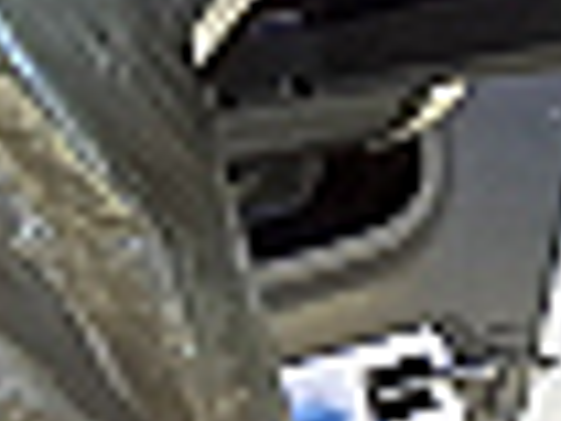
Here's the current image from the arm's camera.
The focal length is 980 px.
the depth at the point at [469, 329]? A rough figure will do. Roughly 54 cm
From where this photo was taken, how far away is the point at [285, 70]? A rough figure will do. Roughly 29 cm
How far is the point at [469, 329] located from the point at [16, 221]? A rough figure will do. Roughly 43 cm
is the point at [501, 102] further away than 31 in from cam No
